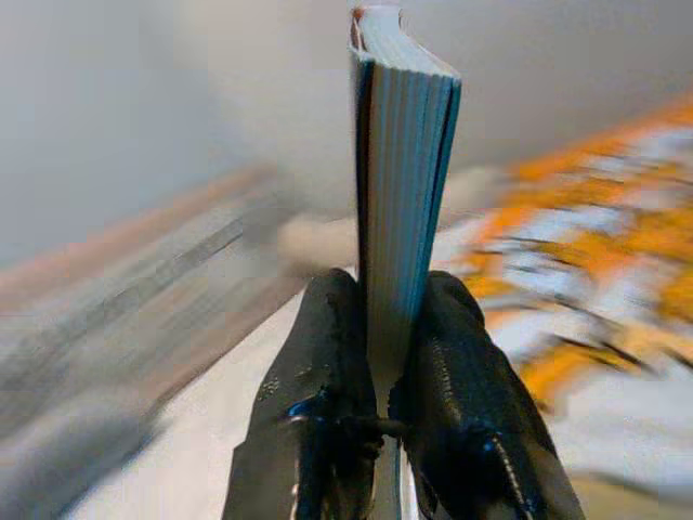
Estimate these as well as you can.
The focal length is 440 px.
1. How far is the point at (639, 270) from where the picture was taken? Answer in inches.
The camera is 18.9 in from the point at (639, 270).
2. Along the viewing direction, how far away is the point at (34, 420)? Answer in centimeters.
Approximately 93.5 cm.
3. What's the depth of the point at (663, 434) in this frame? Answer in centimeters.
Somewhere near 25.3 cm.
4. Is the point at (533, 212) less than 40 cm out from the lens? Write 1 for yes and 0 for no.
0
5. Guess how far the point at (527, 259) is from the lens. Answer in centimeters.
Estimated at 67.0 cm.
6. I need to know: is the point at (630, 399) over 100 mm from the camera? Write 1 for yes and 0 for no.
1
